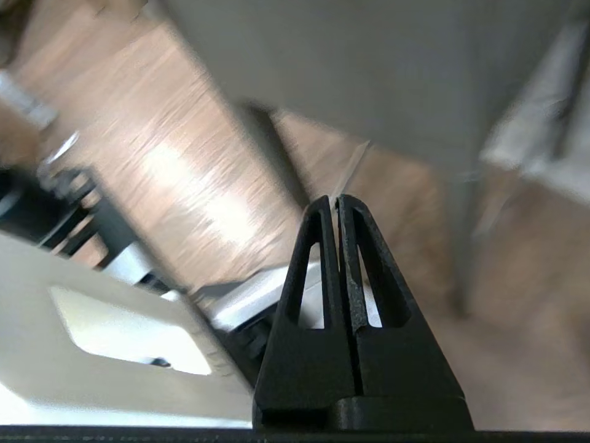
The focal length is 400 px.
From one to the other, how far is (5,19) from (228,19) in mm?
2927

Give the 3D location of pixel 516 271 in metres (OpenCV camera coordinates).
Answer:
(0.445, 0.101, 0.774)

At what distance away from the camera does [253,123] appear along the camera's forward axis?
1.838 feet

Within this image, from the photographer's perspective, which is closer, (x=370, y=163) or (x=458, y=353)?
(x=458, y=353)

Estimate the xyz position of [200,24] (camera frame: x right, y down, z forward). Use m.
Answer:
(-0.090, -0.188, 0.380)

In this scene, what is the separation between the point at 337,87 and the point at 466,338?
63.2 cm

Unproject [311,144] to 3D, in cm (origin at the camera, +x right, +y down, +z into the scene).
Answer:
(4.7, -21.4, 110.5)

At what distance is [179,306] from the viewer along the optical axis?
1.337 ft

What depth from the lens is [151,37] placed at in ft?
5.527

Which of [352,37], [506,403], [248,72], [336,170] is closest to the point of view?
[352,37]

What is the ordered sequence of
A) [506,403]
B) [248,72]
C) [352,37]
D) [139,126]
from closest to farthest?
[352,37], [248,72], [506,403], [139,126]

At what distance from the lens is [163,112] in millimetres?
1459

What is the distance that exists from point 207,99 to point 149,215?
17.78 inches

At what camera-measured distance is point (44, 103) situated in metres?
1.890

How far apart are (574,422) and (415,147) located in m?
0.636

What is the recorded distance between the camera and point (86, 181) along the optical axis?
562mm

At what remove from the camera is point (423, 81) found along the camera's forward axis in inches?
10.34

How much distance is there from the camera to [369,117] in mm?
344

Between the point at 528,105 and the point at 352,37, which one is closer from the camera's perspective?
the point at 352,37

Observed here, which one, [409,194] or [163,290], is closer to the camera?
[163,290]

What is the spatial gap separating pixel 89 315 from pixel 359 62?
0.264 m

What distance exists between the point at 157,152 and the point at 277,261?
66.3cm

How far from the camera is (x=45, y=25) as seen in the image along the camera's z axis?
7.264 ft
